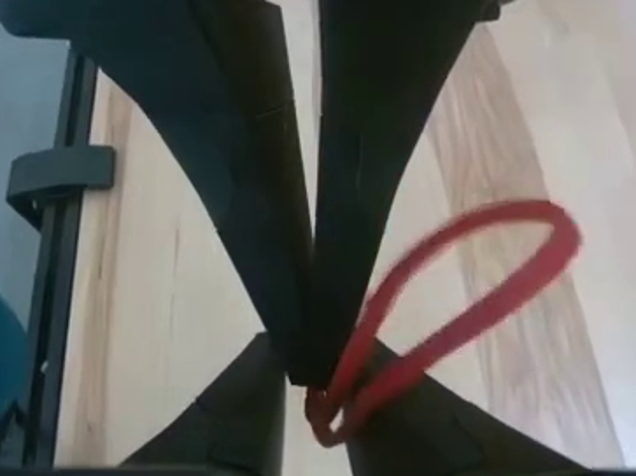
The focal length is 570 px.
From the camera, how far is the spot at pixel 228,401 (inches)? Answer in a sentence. Relative to the camera, the spot at pixel 228,401 sits at a depth of 2.9 in.
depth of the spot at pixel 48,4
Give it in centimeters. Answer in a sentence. The camera is separated from the spot at pixel 48,4 by 7.3 cm.
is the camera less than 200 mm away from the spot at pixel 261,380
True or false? true
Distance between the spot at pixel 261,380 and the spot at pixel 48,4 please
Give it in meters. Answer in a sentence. In the real scene, the spot at pixel 261,380 and the spot at pixel 48,4 are separated by 0.059 m, point to point.
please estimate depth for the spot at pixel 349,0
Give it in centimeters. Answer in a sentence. The estimated depth of the spot at pixel 349,0 from the camera is 7.2 cm.
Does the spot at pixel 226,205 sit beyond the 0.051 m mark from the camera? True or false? true
